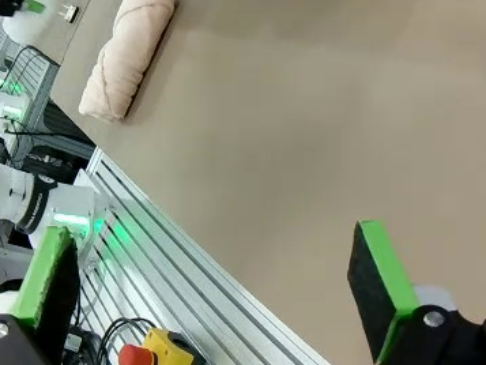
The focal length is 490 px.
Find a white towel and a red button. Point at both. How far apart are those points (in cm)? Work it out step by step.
White towel: pixel (144, 11), depth: about 68.8 cm
Red button: pixel (136, 358), depth: about 59.7 cm
Difference across the image: about 47.9 cm
Depth difference = 68.8 - 59.7 = 9.1 cm
Distance = sqrt(difference across the image^2 + depth difference^2) = sqrt(47.9^2 + 9.1^2) = 48.8 cm
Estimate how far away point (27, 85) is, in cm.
215.5
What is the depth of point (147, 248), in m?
0.850
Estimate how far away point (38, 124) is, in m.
2.060
